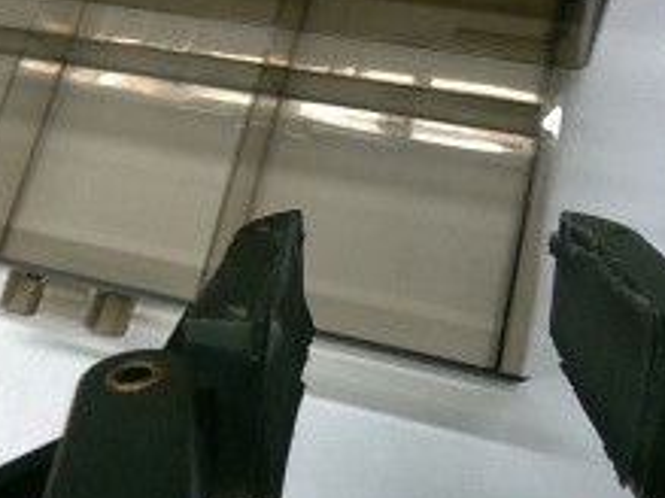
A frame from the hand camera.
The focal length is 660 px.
Compute the depth of the spot at (317, 481) in camera coordinates.
(A) 12.1 inches
(B) 6.6 inches
B
Compute the depth of the spot at (92, 47) in camera coordinates.
(A) 5.8 inches
(B) 4.0 inches
(C) 8.2 inches
(D) 11.8 inches
C
Compute the depth of the spot at (208, 411) in camera coordinates.
(A) 2.7 inches
(B) 9.9 inches
(C) 1.4 inches
(D) 5.2 inches
A
Compute the depth of the spot at (381, 399) in camera coordinates.
(A) 6.6 inches
(B) 1.5 inches
(C) 2.5 inches
(D) 4.1 inches
A
